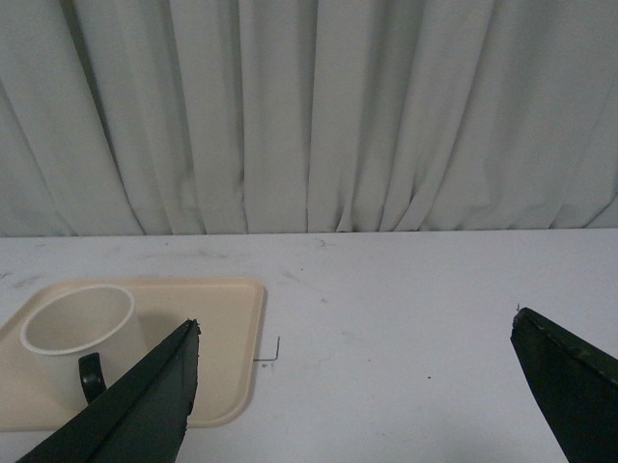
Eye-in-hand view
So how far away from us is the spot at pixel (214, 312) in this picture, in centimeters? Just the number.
49.1
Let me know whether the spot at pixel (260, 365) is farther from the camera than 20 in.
no
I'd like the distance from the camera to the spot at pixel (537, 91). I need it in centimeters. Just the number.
51.2
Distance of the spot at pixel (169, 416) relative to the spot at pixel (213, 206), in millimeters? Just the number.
558
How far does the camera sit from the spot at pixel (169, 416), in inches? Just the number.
3.2
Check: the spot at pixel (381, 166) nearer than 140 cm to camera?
yes
